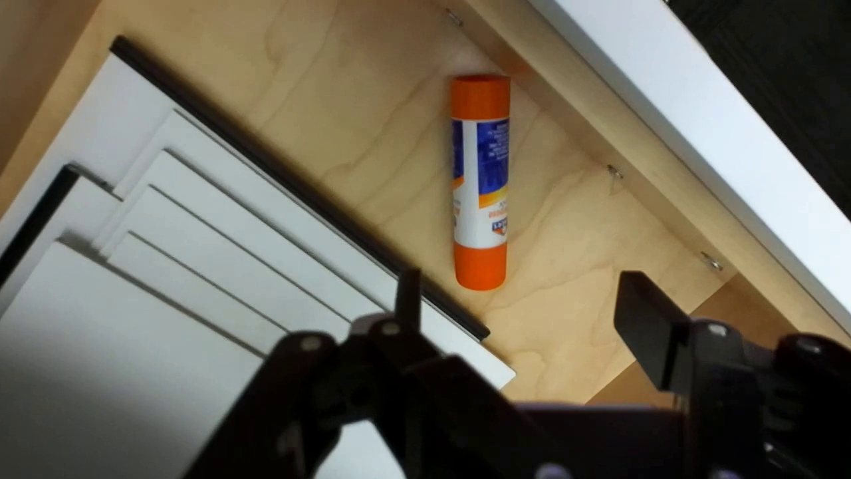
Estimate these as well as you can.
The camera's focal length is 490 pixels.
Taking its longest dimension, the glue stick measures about 10.6 cm.
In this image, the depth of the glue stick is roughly 22.7 cm.
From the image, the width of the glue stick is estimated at 2.6 cm.
